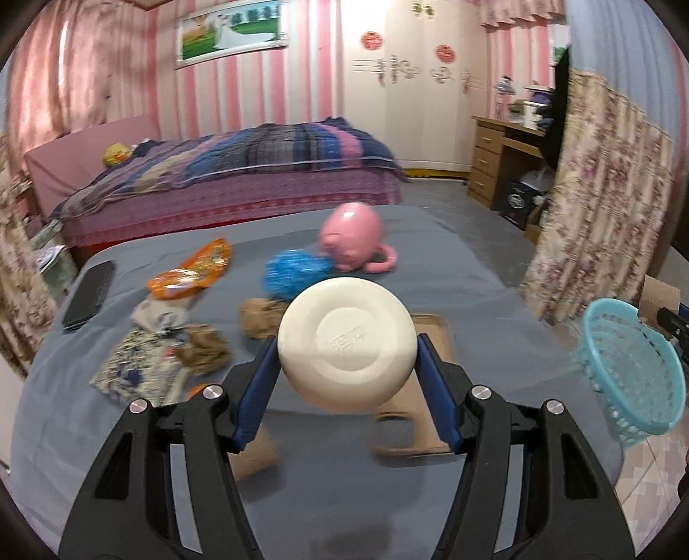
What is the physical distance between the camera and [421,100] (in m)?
2.104

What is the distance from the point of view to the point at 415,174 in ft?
8.384

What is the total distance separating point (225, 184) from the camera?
3.523 feet

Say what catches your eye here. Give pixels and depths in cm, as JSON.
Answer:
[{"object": "grey table", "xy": [433, 267], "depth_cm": 35.4}]

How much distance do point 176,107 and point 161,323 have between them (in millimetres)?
3323

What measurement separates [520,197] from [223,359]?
207.2 centimetres

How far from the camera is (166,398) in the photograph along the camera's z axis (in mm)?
188

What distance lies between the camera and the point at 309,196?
117.2cm

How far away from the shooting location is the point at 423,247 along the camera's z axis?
1.294 ft

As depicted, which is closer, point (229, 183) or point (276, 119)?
point (229, 183)

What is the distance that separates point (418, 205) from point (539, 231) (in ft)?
3.016

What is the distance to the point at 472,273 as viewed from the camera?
341 mm

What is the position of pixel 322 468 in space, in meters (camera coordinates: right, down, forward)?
(-0.016, 0.135, 0.158)

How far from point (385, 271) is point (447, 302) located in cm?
9.2

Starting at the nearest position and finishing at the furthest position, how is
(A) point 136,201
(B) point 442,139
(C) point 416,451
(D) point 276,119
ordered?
(C) point 416,451 < (A) point 136,201 < (B) point 442,139 < (D) point 276,119

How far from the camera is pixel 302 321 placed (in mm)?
103

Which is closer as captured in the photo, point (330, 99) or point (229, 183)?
point (229, 183)

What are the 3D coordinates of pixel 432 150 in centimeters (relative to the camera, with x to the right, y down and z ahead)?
(90.5, -132.2, 242.3)
